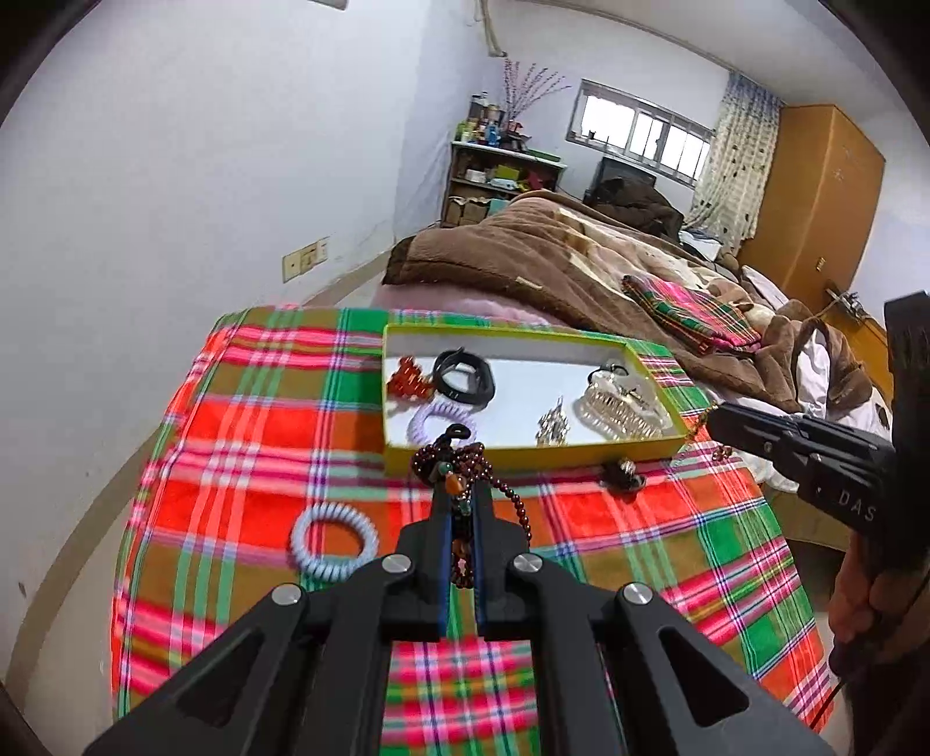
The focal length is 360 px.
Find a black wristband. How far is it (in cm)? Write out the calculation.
Location: (447, 360)
Opposite edges: (435, 362), (494, 393)
Apparent size = sqrt((494 - 435)**2 + (393 - 362)**2) = 67 px
Actual size ~ 5.7 cm
Distance from the camera = focal length * actual size / apparent size = 360 * 5.7 / 67 = 30.6 cm
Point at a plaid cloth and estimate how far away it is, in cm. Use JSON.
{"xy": [272, 423], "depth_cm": 25.4}
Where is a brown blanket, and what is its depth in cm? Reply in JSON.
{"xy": [530, 256], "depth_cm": 58.2}
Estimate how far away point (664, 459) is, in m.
0.300
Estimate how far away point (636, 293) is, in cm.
72.3
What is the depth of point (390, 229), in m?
1.598
